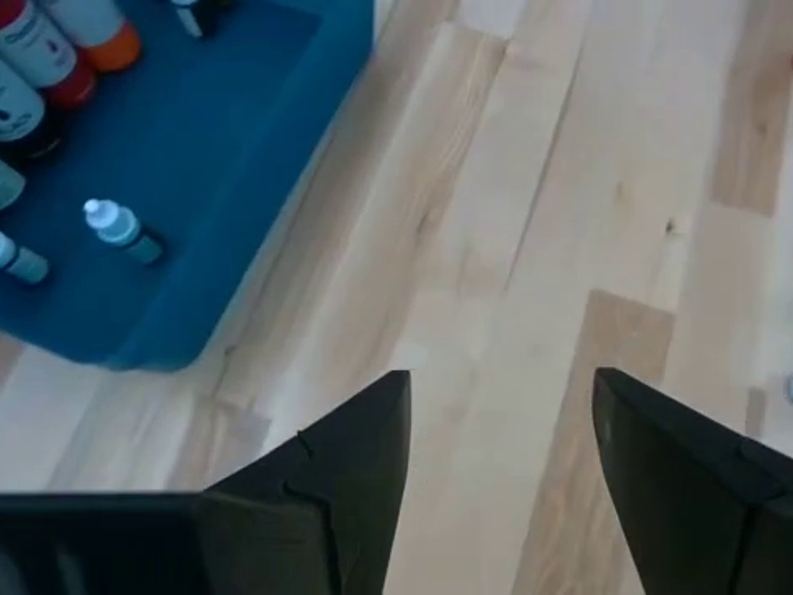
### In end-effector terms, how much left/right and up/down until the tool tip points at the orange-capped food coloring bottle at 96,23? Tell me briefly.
Roughly 8.2 inches to the left and 3.9 inches up.

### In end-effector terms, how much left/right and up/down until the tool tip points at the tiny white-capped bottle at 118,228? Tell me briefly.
Roughly 6.7 inches to the left and 0.1 inches up.

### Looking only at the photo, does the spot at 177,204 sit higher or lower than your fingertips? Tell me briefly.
The spot at 177,204 is higher in the photo.

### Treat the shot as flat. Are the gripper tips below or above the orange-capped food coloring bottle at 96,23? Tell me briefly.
The gripper tips appear below the orange-capped food coloring bottle at 96,23 in the shot.

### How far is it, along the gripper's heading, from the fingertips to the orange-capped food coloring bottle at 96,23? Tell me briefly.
8.9 inches ahead.

